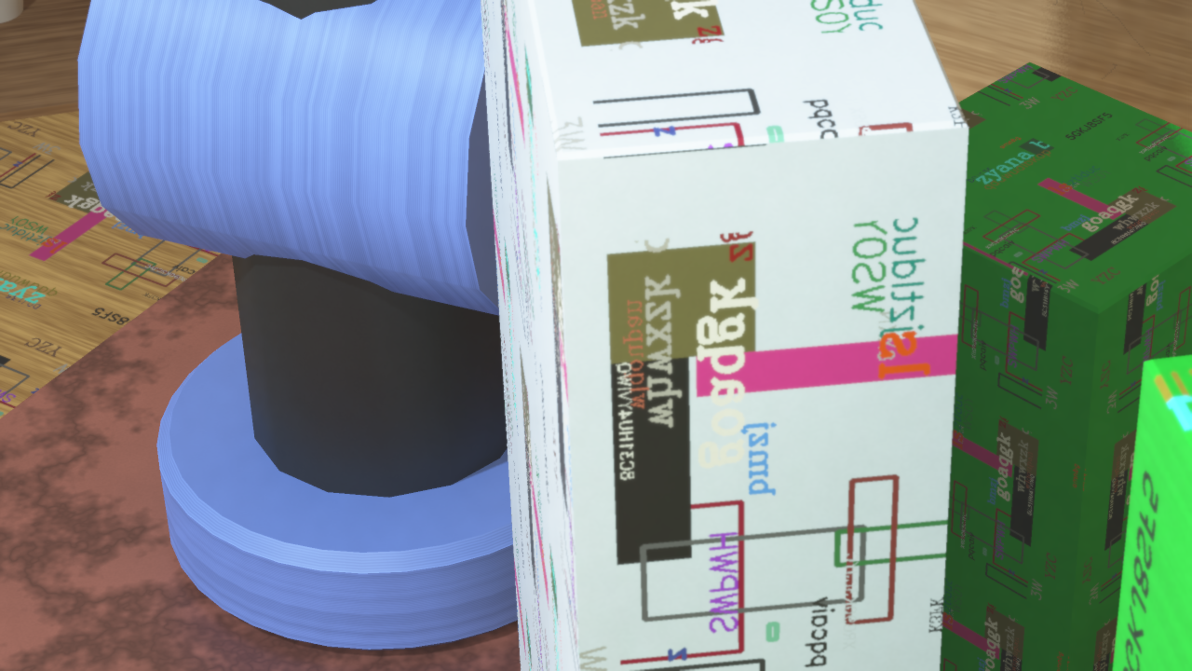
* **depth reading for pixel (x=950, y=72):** 105cm
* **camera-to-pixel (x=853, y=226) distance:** 41cm
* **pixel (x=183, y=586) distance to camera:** 80cm
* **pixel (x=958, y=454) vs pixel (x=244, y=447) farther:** pixel (x=244, y=447)
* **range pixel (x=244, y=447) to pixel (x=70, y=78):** 167cm
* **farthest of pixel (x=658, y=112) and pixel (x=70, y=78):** pixel (x=70, y=78)
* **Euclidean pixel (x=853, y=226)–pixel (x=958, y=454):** 20cm
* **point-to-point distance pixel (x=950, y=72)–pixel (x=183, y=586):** 39cm
